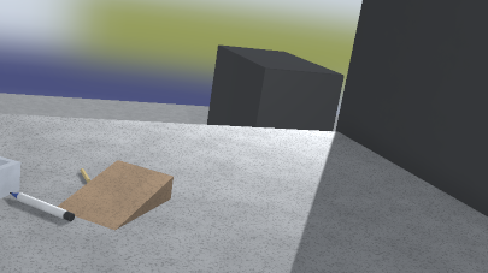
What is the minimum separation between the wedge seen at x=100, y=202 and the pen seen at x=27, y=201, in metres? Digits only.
0.008
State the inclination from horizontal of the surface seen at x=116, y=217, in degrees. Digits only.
14
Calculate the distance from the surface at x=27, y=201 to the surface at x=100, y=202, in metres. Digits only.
0.088
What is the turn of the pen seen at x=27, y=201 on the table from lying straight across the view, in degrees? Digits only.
27
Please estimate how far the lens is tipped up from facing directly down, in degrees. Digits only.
76
